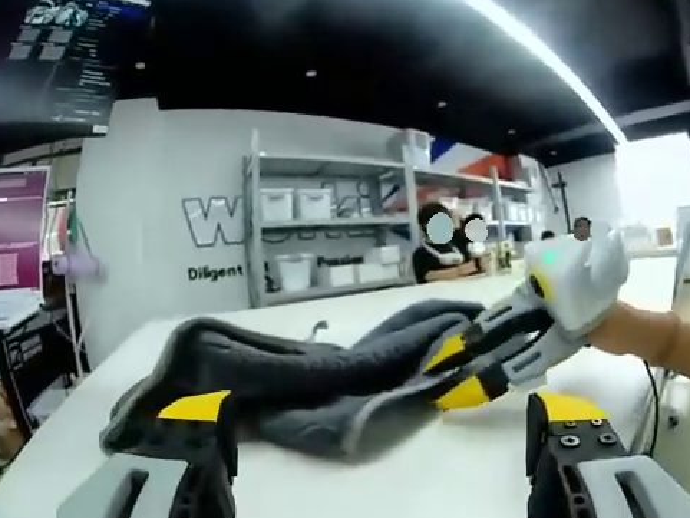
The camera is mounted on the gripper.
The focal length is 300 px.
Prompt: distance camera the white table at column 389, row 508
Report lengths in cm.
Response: 13.8cm.

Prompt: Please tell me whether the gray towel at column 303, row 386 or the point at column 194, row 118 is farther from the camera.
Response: The point at column 194, row 118 is more distant.

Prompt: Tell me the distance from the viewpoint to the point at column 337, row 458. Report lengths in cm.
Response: Around 20.1cm.

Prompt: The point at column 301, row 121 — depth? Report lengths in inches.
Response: That's 122.7in.

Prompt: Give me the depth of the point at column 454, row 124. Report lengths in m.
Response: That's 3.635m.

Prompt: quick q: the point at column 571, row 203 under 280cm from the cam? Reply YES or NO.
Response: NO

